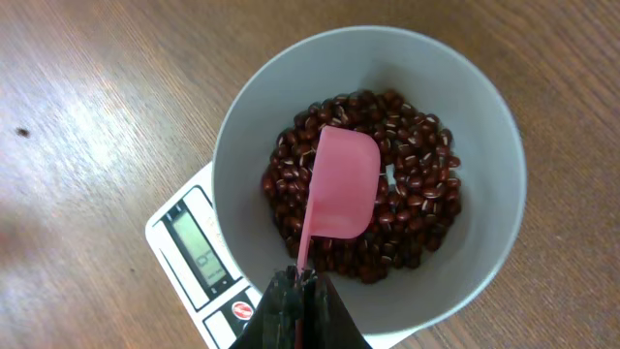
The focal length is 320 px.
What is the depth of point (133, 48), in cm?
25.9
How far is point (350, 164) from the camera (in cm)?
11.5
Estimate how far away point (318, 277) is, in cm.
8.6
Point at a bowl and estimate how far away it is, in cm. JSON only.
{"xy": [375, 58], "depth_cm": 13.8}
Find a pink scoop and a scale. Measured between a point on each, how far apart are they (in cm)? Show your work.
Pink scoop: pixel (347, 160), depth ≈ 11.5 cm
Scale: pixel (220, 299), depth ≈ 20.3 cm
Difference across the image ≈ 11.1 cm
Depth difference = 20.3 - 11.5 = 8.8 cm
Straight-line distance = √(difference across the image² + depth difference²) = √(11.1² + 8.8²) = 14.2 cm
